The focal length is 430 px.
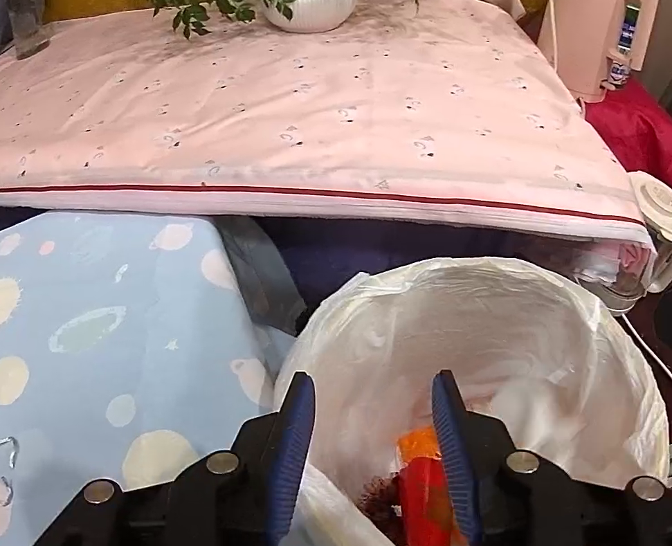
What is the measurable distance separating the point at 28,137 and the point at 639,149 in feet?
3.06

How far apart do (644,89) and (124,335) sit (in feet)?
3.25

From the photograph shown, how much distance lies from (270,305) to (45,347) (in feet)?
1.12

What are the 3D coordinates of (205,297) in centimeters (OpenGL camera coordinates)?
(-9.8, -1.9, -31.0)

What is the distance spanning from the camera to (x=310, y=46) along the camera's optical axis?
0.56 metres

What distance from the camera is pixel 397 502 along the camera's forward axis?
15.39 inches

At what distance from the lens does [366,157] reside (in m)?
0.36

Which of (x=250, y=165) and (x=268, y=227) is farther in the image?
(x=268, y=227)

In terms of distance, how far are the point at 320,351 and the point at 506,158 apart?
25.1 cm

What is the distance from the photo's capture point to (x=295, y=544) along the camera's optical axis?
0.19 m

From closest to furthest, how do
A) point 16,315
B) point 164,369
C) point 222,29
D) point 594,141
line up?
point 164,369, point 16,315, point 594,141, point 222,29

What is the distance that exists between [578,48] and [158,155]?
2.089 ft

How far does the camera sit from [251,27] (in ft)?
2.10

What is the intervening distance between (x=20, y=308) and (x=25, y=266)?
54mm

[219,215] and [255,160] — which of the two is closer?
[255,160]

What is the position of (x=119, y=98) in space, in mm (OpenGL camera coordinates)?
(-291, 227, -478)

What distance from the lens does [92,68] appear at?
0.58 m

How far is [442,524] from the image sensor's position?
339mm

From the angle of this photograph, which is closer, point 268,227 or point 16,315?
point 16,315

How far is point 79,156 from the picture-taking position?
371 mm

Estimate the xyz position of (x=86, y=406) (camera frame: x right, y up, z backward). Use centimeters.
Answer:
(-17.3, -9.1, -24.7)

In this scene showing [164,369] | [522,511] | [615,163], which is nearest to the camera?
[522,511]

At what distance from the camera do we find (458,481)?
83mm
